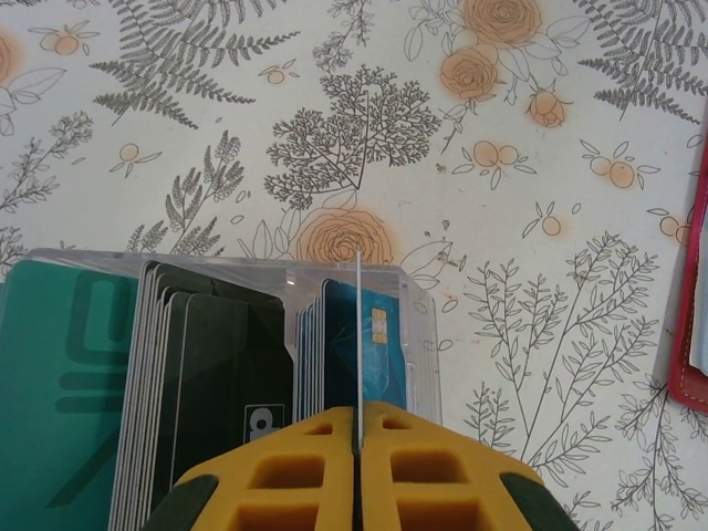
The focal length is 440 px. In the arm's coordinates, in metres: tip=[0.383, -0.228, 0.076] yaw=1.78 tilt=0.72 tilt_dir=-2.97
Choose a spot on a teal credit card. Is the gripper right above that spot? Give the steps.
Teal credit card: pixel (68, 315)
Where the gripper would land: (352, 411)
Offset right in the image: about -0.071 m
Offset up in the image: about 0.025 m
Image right, in the arm's axes = (cos(yaw), sin(yaw)) = (cos(1.78), sin(1.78)) = (-0.208, 0.978)
Image up, in the arm's axes = (-sin(yaw), cos(yaw)) = (-0.978, -0.208)
Move = offset right * image right + offset up * image up = -0.071 * (-0.208, 0.978) + 0.025 * (-0.978, -0.208) = (-0.010, -0.075) m
New position = tip + move = (0.383, -0.228) + (-0.010, -0.075) = (0.373, -0.303) m
Length of the move = sqrt((-0.010)^2 + (-0.075)^2) = 0.076 m
Lined up (within 0.02 m)? 0.076 >= 0.02, so no
